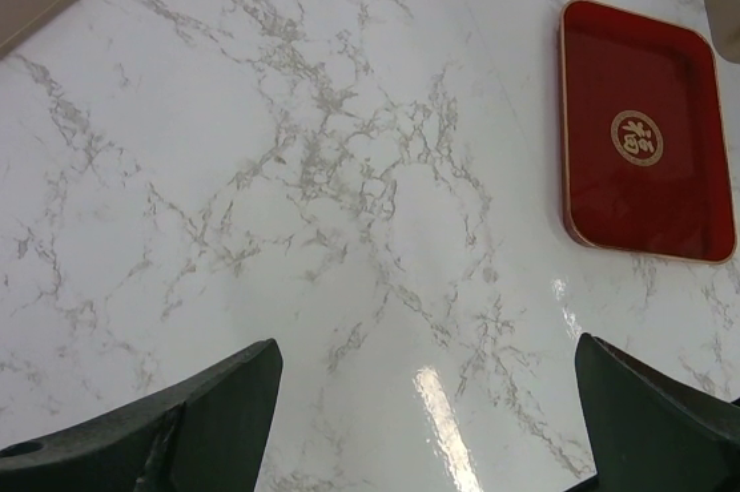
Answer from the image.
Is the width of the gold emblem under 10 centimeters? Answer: yes
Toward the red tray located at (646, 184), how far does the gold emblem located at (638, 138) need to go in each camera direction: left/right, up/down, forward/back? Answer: right 0 centimeters, down 4 centimeters, back 1 centimeter
